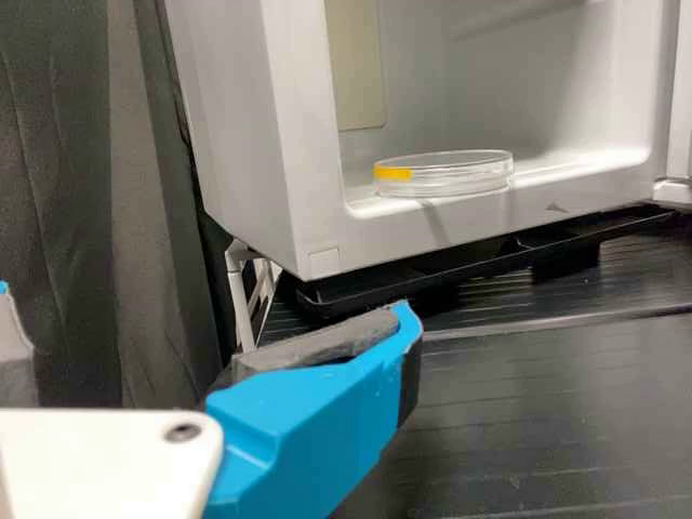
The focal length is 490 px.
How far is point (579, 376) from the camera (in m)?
0.222
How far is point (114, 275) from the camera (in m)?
0.698
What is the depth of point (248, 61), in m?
0.266
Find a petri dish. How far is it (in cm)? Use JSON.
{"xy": [465, 172], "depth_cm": 30.4}
